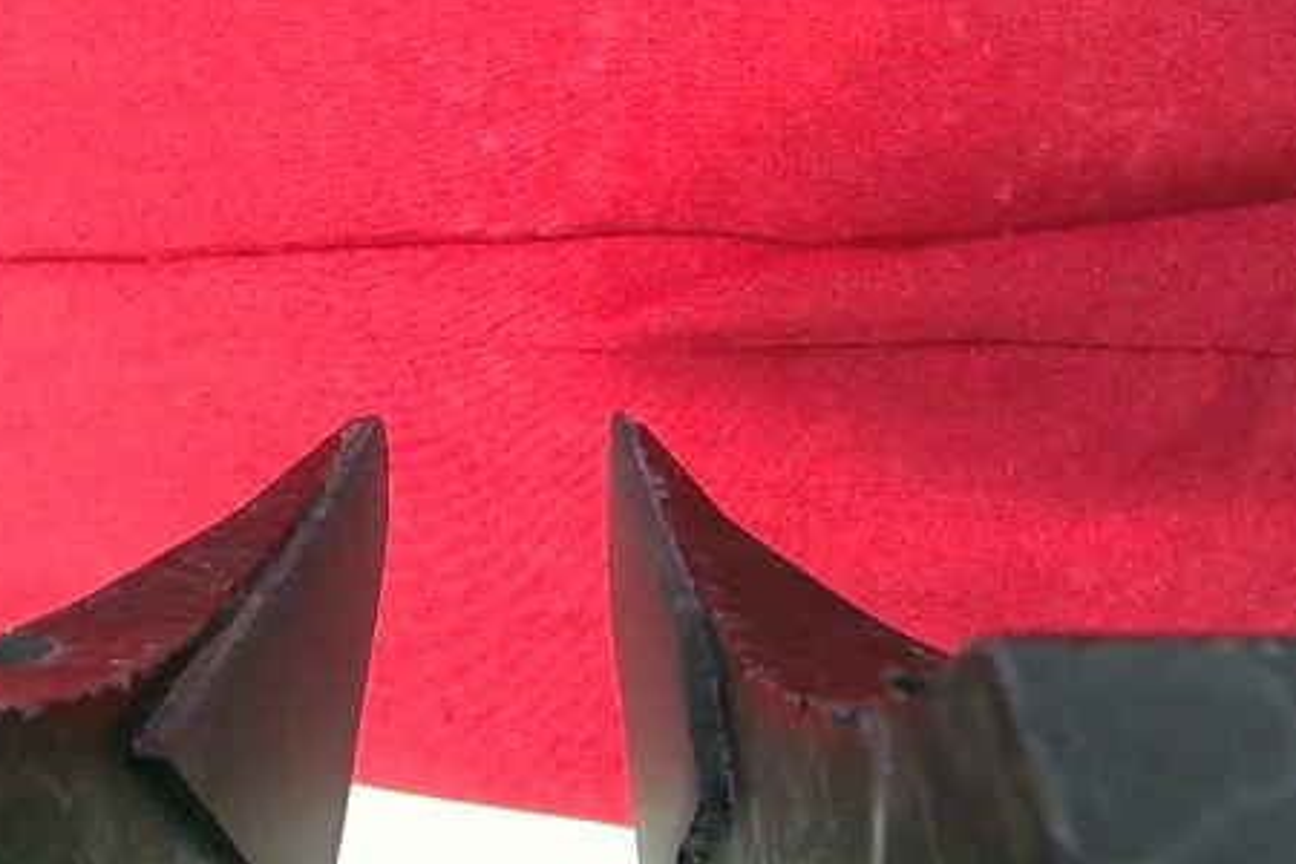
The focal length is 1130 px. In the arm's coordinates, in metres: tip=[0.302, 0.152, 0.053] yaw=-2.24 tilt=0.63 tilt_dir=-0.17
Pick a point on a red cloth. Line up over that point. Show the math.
Red cloth: pixel (770, 38)
Spot straight below the gripper: (586, 345)
Gap right in the image ≈ 0.027 m
Gap up in the image ≈ 0.050 m
Image right, in the arm's axes = (cos(yaw), sin(yaw)) = (cos(-2.24), sin(-2.24)) = (-0.620, -0.784)
Image up, in the arm's axes = (-sin(yaw), cos(yaw)) = (0.784, -0.620)
Move = gap right × image right + gap up × image up = 0.027 × (-0.620, -0.784) + 0.050 × (0.784, -0.620) = (0.022, -0.052) m
New position = tip + move = (0.302, 0.152) + (0.022, -0.052) = (0.324, 0.100) m
Distance to move = √(0.022² + (-0.052)²) = 0.056 m
Already lined up (within 0.02 m)? 0.056 ≥ 0.02, so no
